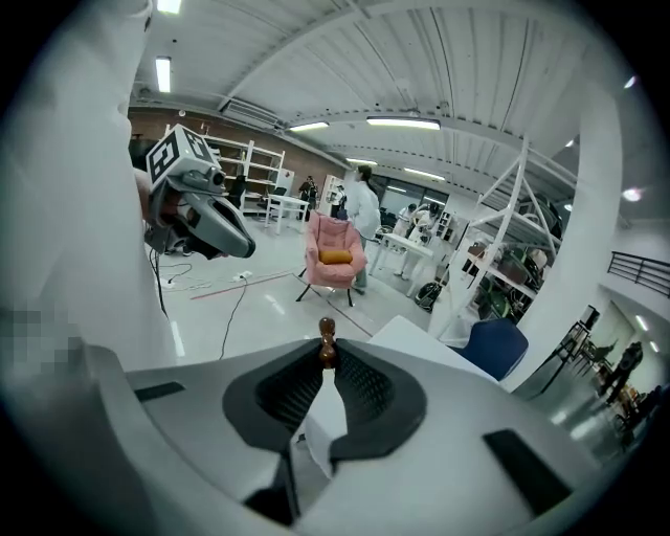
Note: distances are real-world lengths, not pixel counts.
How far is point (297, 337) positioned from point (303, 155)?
7.753m

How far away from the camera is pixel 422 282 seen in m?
4.166

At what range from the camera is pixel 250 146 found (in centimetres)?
428.5

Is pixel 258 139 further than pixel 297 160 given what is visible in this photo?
No

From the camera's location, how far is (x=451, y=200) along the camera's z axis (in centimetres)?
589.0

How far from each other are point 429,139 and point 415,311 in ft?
15.120

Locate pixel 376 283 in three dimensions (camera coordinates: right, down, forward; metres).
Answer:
(0.946, 0.392, 3.425)

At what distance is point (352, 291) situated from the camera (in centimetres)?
281.2

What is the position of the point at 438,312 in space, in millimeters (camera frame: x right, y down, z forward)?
(1841, 829, 2442)

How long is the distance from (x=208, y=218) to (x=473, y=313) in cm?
219.3

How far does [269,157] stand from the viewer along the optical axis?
5555 millimetres

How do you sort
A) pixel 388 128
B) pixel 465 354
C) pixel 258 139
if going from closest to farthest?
pixel 465 354
pixel 388 128
pixel 258 139

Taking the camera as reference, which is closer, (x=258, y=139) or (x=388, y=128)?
(x=388, y=128)

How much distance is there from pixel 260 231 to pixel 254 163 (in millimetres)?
2990

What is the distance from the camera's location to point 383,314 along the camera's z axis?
7.988 feet

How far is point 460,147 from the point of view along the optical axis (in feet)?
9.696

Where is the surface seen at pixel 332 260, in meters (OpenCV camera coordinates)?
(-0.016, -0.074, 2.181)

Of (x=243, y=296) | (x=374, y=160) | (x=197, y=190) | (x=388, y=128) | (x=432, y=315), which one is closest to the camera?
(x=197, y=190)

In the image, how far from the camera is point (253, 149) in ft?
15.225

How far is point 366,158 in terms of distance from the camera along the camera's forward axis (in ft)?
21.111

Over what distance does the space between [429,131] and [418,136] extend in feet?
1.790

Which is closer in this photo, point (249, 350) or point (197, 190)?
point (197, 190)

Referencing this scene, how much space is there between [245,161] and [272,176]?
1464 millimetres
